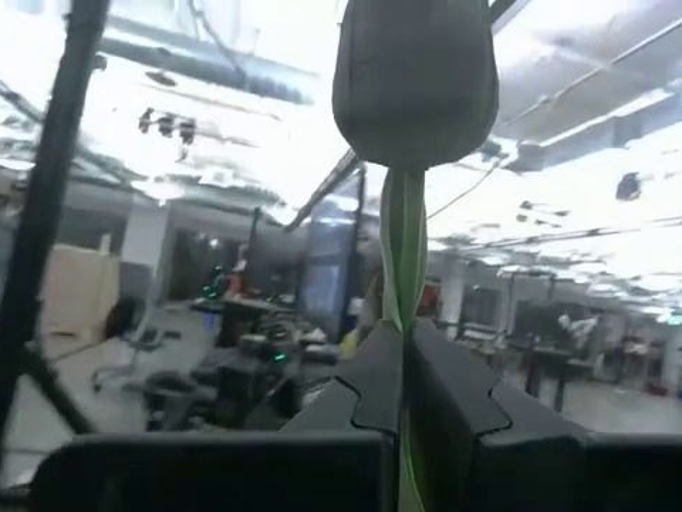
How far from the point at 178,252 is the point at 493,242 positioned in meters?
3.188

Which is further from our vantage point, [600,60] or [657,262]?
[657,262]

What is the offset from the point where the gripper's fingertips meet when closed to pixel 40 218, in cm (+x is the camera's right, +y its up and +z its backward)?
(-41.1, 6.9, -51.0)

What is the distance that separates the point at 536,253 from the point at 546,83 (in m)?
1.997

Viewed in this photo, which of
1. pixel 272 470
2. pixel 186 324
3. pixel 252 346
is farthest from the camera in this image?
pixel 186 324

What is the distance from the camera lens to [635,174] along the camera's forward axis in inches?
157.65

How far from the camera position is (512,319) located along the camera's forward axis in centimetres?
471.4

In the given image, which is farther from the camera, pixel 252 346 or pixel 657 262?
pixel 657 262

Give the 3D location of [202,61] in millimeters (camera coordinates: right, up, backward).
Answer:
(-1047, 1469, -3521)

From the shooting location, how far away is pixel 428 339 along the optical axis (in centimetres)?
9.2

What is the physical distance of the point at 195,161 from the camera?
4530 mm

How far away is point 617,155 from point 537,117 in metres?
0.820

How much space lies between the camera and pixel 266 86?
3.711 meters

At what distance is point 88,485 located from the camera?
0.120 ft

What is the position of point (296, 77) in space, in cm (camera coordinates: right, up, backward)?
(-35.7, 143.6, -372.5)

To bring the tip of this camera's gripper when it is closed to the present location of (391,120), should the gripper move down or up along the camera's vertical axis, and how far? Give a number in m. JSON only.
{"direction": "up", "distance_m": 0.048}

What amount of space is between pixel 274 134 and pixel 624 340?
13.348ft

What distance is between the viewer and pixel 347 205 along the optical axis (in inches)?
47.79

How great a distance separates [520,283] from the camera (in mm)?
4737

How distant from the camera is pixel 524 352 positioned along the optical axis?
15.240ft

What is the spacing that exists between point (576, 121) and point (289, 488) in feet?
13.778

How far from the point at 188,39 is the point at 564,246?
158.03 inches

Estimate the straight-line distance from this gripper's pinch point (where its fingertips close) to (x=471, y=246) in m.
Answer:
4.900

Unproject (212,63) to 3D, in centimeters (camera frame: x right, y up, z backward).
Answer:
(-98.0, 147.1, -355.0)

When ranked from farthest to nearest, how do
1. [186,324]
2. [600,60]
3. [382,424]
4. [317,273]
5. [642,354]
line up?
[642,354] → [186,324] → [600,60] → [317,273] → [382,424]

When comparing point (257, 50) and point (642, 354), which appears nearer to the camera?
point (257, 50)

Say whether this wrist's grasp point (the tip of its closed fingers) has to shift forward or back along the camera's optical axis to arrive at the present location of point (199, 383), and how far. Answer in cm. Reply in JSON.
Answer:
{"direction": "forward", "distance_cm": 46.8}
